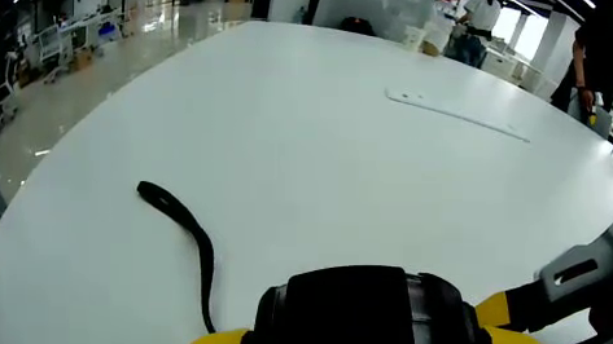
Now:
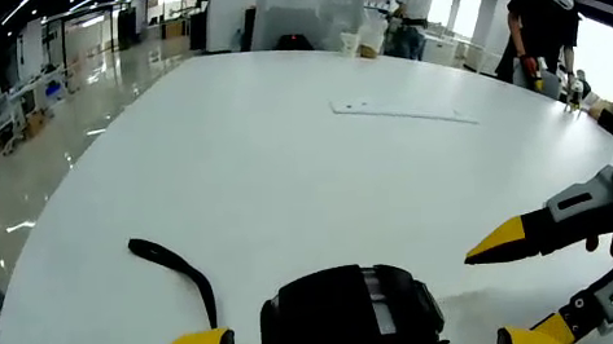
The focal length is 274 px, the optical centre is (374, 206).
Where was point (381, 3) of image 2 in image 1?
[448, 8]
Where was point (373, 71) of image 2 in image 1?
[433, 69]
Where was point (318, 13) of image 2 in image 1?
[384, 5]
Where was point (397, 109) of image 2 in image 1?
[451, 110]
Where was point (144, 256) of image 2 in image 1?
[152, 203]
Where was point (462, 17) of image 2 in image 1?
[525, 38]
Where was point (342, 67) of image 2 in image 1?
[402, 59]
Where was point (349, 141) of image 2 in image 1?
[397, 131]
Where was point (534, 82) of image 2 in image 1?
[588, 116]
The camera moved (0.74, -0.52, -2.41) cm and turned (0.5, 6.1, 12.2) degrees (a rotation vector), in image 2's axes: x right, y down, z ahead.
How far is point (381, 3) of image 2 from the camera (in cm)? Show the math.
Match in image 1: (448, 8)
Lens distortion: too large to triangulate
Depth by eye ≈ 467.5 cm
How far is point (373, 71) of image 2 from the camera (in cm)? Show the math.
Match in image 1: (433, 69)
Lens distortion: too large to triangulate
Depth by eye ≈ 71.8 cm
